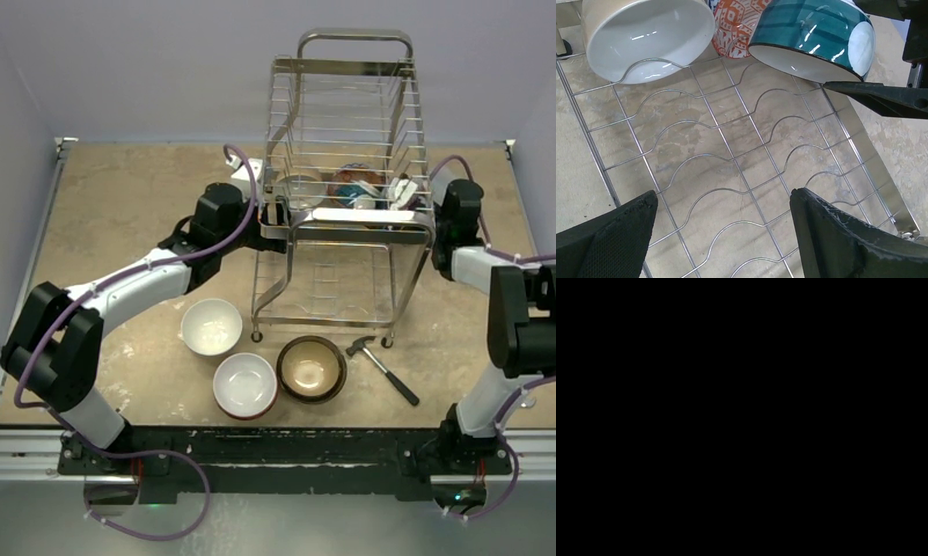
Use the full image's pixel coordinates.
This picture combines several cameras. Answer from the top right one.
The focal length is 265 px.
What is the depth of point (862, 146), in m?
0.419
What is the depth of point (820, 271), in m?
0.111
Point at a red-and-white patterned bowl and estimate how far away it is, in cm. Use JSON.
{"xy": [738, 25], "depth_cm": 33.1}
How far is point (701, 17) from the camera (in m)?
0.234
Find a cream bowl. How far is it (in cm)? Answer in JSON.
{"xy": [646, 37], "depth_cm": 25.8}
